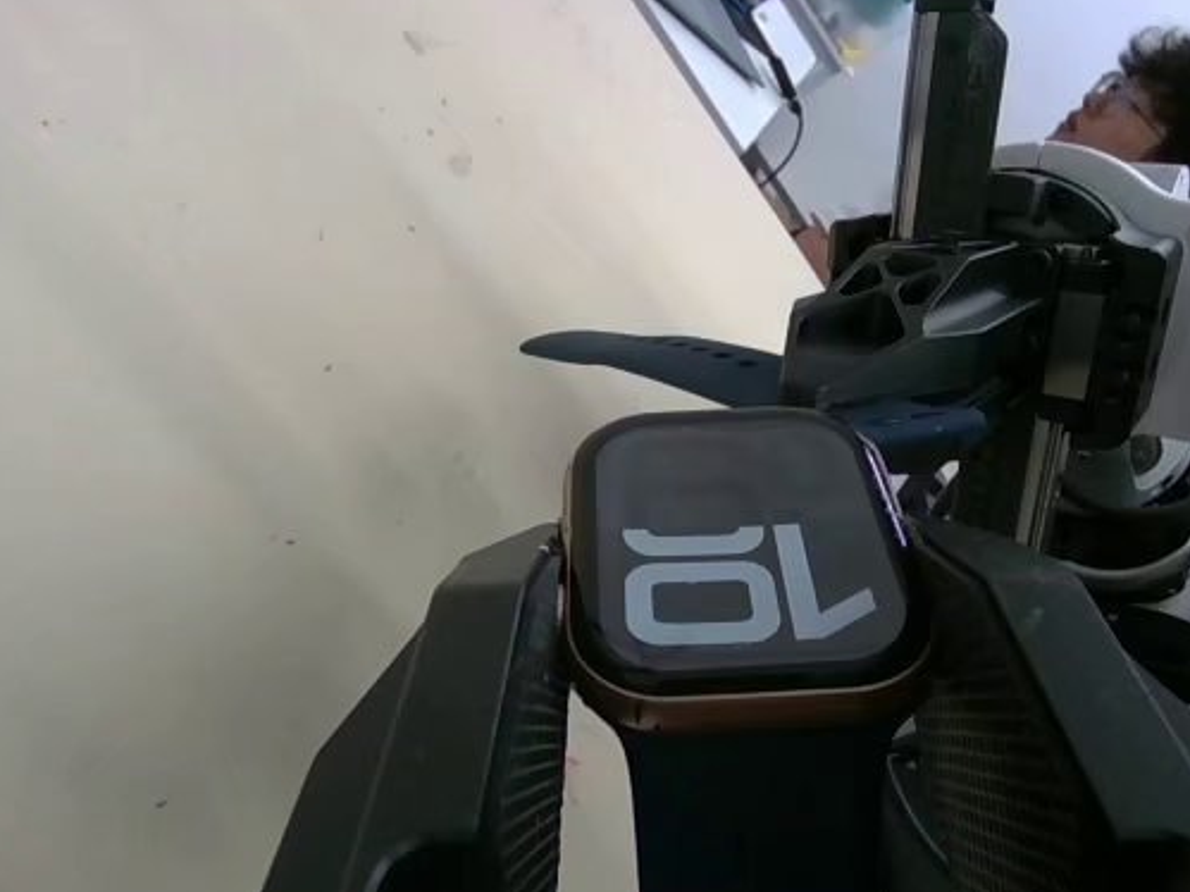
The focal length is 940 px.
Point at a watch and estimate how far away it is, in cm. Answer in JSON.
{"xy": [745, 618], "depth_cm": 8.6}
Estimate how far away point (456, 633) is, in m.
0.075
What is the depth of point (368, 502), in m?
0.191
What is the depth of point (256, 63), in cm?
23.6
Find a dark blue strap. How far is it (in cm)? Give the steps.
Position in the image: (754, 821)
Opposite edges: (640, 884), (876, 884)
Apparent size = 876 - 640 = 236 px
Real size ≈ 2.2 cm
Depth = focal length * real size / apparent size = 940 * 2.2 / 236 = 8.8 cm
